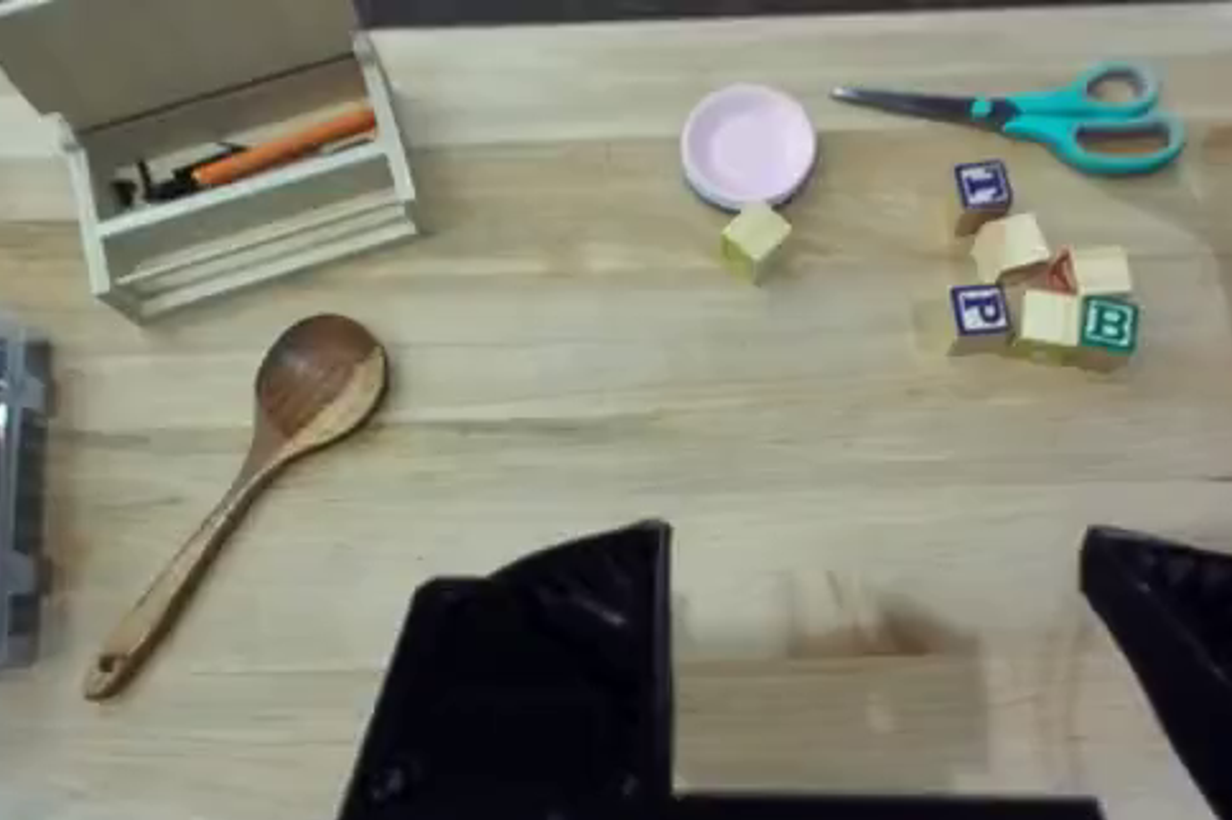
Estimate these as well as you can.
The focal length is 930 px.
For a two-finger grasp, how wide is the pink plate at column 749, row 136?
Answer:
Roughly 79 millimeters.
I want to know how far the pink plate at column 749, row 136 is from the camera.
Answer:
564 millimeters.
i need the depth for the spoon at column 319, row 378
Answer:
525 millimeters.
